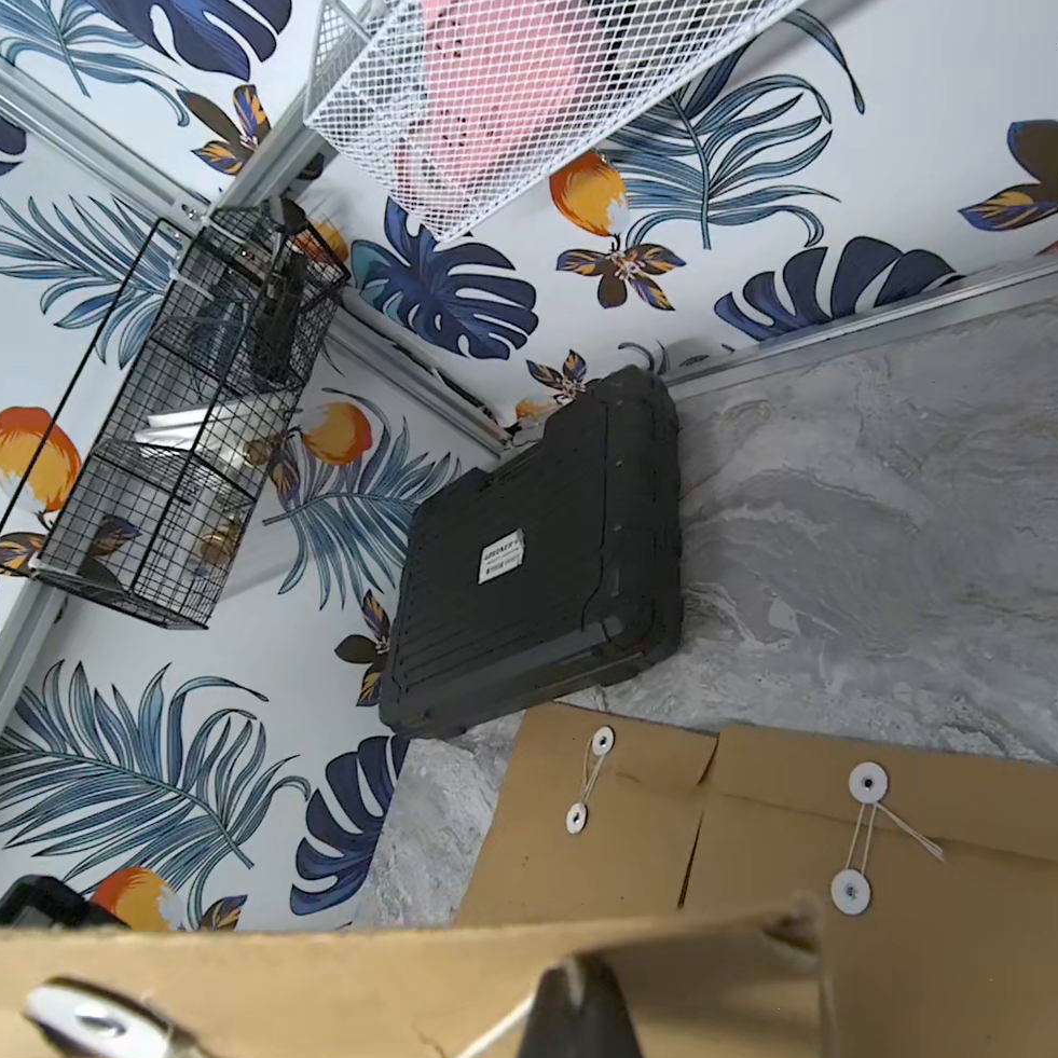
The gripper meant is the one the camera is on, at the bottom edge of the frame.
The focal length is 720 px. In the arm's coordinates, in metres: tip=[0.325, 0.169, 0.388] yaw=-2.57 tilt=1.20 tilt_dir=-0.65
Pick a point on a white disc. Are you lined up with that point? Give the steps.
White disc: at (849, 888)
Going straight down, the gripper lands at: (697, 1028)
Error right in the image ≈ -0.114 m, after correcting for the viewing angle (in raw pixels, the point is right of the landing spot)
Error up in the image ≈ 0.103 m
Image right, in the arm's axes = (cos(yaw), sin(yaw)) = (cos(-2.57), sin(-2.57)) = (-0.841, -0.541)
Image up, in the arm's axes = (-sin(yaw), cos(yaw)) = (0.541, -0.841)
Move = error right · image right + error up · image up = -0.114 · (-0.841, -0.541) + 0.103 · (0.541, -0.841) = (0.152, -0.025) m
Target = tip + move = (0.325, 0.169) + (0.152, -0.025) = (0.477, 0.144) m
Distance to move = √(0.152² + (-0.025)²) = 0.154 m
Lined up (within 0.02 m)? 0.154 ≥ 0.02, so no
